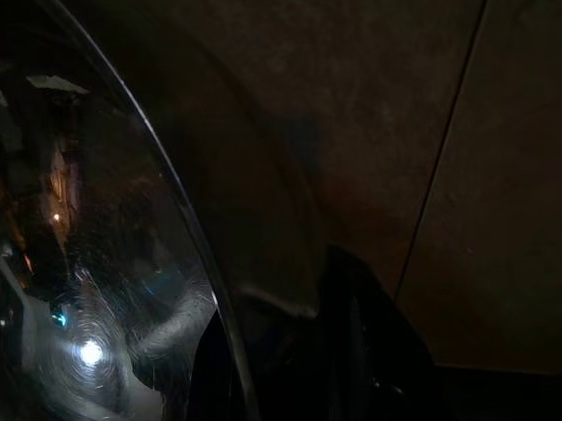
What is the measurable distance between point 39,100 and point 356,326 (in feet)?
0.36

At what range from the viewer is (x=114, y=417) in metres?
0.16

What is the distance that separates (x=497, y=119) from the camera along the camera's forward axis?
20.6cm

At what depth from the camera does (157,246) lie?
0.13m

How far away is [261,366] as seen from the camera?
0.06 metres

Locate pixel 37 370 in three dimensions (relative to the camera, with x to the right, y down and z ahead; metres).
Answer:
(-0.100, 0.066, 0.164)

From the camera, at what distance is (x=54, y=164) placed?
5.19 inches

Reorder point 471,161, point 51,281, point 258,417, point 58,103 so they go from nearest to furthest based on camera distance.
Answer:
point 258,417 < point 58,103 < point 51,281 < point 471,161

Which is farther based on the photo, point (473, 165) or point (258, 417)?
point (473, 165)

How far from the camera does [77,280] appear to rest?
154 millimetres

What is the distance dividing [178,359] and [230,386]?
0.08 m

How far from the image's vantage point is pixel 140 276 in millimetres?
136

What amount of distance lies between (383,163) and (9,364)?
0.20 m

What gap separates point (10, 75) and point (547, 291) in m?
0.34

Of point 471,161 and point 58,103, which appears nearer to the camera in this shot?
point 58,103

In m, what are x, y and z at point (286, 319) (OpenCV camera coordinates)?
(0.001, 0.018, 0.069)

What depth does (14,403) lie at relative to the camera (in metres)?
0.16

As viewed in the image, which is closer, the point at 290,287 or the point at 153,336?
the point at 290,287

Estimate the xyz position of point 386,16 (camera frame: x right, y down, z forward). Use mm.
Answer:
(44, -81, 170)

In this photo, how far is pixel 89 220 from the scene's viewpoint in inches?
5.49

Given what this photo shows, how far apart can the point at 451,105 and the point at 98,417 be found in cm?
21.0

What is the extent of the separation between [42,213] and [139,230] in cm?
4.7

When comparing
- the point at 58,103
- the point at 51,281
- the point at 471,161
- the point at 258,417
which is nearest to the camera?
the point at 258,417
